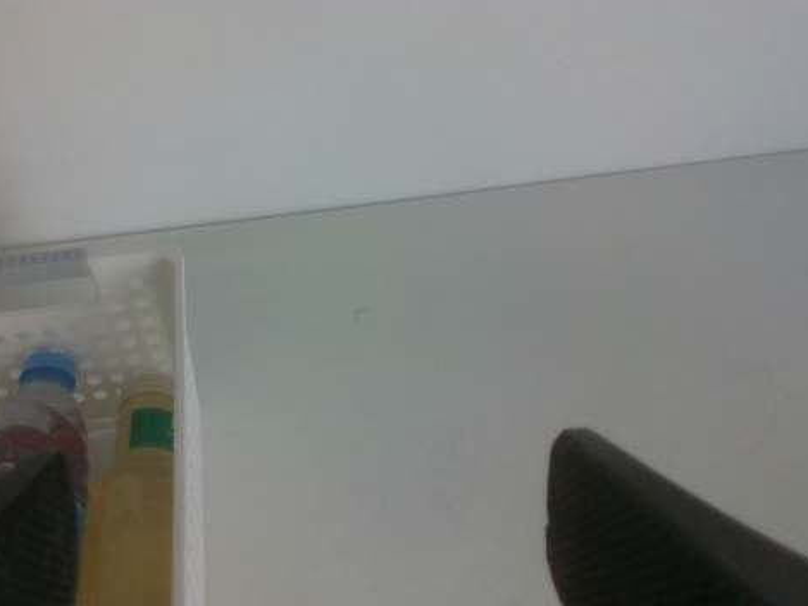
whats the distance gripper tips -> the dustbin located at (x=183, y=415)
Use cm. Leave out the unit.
26.0
